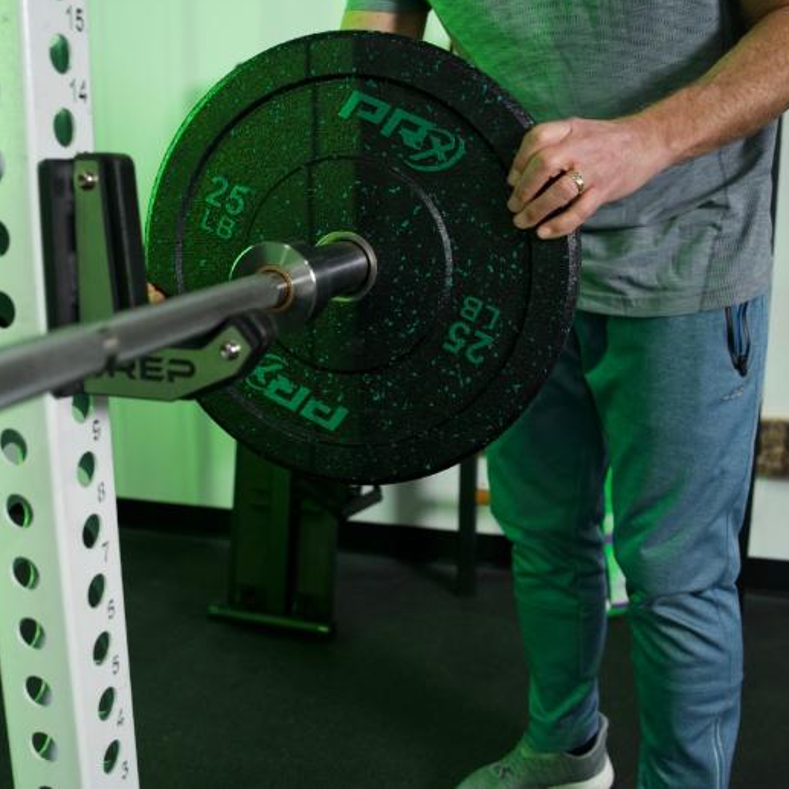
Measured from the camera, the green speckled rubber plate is 46.2 inches away.
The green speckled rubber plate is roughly 17.5 inches across.
